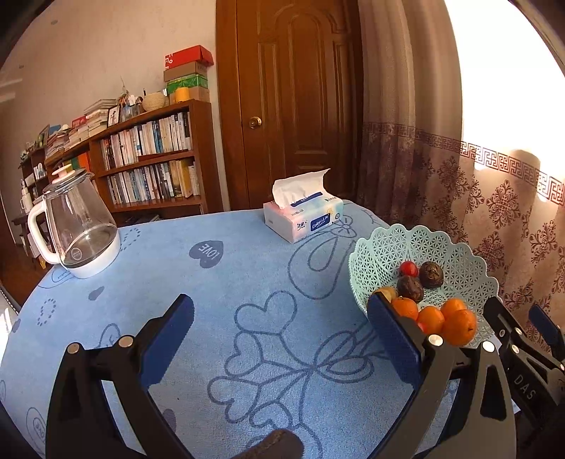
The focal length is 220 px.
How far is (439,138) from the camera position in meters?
0.599

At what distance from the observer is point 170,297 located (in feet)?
0.854

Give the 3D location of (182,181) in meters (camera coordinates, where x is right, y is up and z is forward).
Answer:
(-0.537, 0.281, 1.086)

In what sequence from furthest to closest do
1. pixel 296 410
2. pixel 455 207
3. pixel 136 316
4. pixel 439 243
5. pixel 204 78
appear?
1. pixel 204 78
2. pixel 455 207
3. pixel 439 243
4. pixel 136 316
5. pixel 296 410

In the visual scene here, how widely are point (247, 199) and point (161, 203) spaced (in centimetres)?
52.7

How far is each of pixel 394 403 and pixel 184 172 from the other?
117.5 centimetres

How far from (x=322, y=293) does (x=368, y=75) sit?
98.3cm

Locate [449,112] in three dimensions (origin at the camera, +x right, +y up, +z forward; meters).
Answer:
(0.627, 0.449, 0.528)

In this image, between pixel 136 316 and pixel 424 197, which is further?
pixel 424 197

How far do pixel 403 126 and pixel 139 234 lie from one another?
0.920 meters

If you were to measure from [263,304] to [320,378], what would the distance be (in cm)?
11.3

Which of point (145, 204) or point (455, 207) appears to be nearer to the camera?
point (455, 207)

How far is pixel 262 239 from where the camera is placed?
15.02 inches

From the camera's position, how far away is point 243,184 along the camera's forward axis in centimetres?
127.2

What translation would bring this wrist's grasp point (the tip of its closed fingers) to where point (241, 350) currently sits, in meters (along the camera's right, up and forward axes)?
(-0.040, -0.087, 0.069)

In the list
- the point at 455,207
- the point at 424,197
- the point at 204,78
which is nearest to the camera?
the point at 455,207

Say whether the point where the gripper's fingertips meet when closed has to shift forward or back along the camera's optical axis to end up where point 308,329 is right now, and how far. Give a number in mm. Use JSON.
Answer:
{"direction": "forward", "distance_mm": 89}

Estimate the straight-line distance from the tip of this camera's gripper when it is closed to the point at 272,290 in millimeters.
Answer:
147

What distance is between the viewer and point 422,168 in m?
0.718

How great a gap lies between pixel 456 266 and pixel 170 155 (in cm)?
118.6

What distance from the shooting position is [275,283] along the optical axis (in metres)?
0.283

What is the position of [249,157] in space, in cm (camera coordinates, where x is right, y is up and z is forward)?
(-17.7, 43.6, 119.4)

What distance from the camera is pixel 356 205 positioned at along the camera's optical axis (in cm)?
47.8

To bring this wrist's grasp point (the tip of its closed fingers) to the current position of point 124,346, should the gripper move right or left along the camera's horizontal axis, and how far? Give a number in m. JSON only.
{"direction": "left", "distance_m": 0.059}

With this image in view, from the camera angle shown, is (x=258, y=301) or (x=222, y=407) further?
(x=258, y=301)

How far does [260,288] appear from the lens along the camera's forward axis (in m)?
0.276

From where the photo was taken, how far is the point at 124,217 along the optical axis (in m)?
1.202
